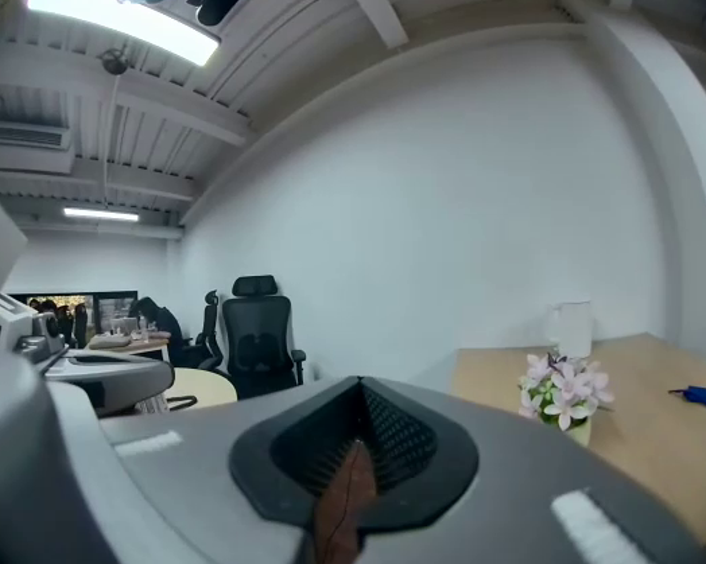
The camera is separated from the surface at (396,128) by 3.3 feet.
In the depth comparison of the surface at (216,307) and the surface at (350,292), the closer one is the surface at (350,292).
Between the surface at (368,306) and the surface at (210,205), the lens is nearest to the surface at (368,306).
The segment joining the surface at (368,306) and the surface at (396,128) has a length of 3.5 feet.
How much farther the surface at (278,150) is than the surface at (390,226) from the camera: 1.7 feet.
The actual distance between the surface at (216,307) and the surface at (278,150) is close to 6.0 feet.
